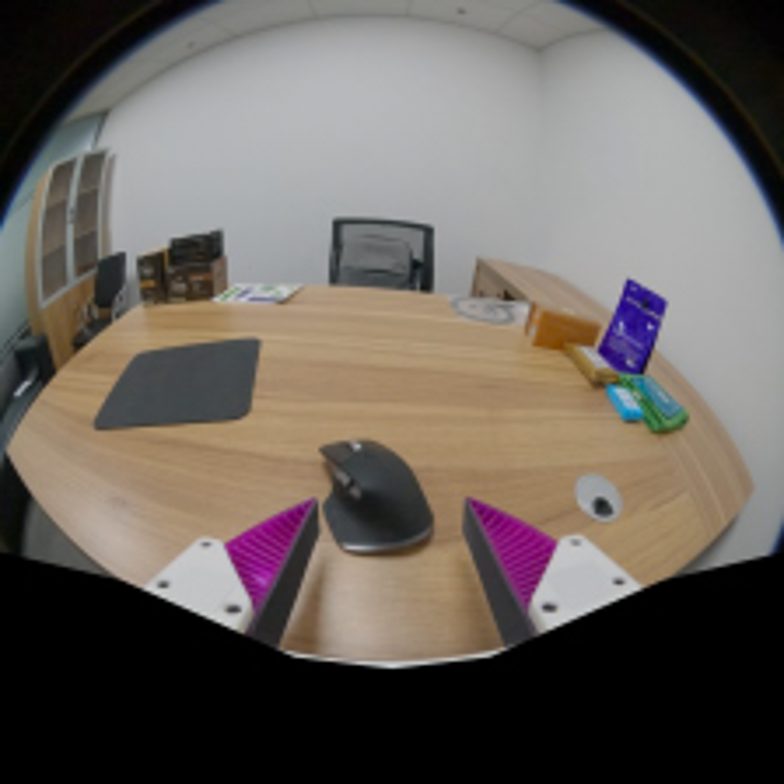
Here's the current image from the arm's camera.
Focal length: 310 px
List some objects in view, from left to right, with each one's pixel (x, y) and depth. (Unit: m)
dark brown box: [152, 271], 0.548 m
dark brown box: [201, 281], 0.599 m
black mouse pad: [204, 383], 0.359 m
black mesh office chair: [365, 250], 1.058 m
black computer mouse: [376, 505], 0.216 m
blue packet: [628, 407], 0.379 m
purple snack bag: [638, 316], 0.468 m

